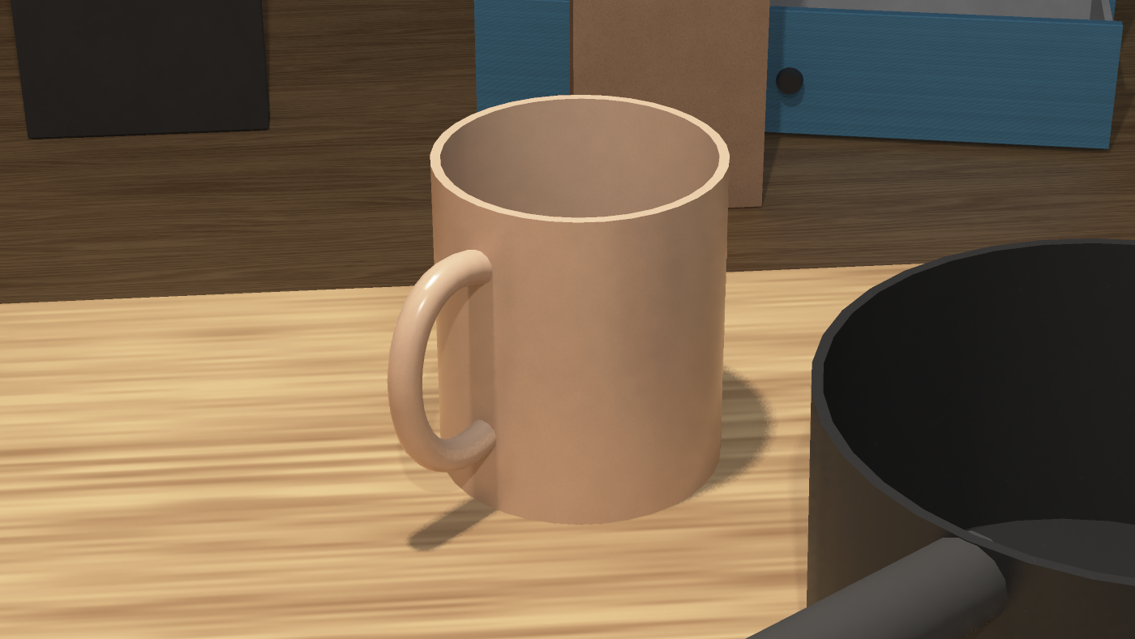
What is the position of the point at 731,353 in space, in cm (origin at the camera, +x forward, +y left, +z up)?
(79.6, -5.6, -1.1)

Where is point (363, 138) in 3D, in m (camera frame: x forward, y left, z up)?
(2.444, 0.212, 0.189)

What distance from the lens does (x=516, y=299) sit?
2.209 ft

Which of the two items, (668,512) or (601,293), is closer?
(601,293)

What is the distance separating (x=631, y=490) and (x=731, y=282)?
0.512 feet

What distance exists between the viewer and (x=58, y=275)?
218.2cm

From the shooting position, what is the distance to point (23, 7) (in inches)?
93.33

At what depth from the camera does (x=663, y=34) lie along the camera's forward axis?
2195 mm

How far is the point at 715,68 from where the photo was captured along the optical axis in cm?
221.7

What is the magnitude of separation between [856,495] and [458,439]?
168 mm

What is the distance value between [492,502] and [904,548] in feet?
0.636

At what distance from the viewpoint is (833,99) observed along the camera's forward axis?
240.4 cm

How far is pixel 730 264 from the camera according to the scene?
2193mm

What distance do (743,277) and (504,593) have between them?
20.9 cm

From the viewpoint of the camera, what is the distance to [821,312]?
82.0 cm

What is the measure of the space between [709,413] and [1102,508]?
0.120 m

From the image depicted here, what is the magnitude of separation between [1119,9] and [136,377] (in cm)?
215.2

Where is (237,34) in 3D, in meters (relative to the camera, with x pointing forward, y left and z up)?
(2.404, 0.337, 0.292)

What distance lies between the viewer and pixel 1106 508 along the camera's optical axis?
0.697m

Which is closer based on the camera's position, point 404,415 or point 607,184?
point 404,415

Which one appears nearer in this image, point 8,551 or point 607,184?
point 8,551
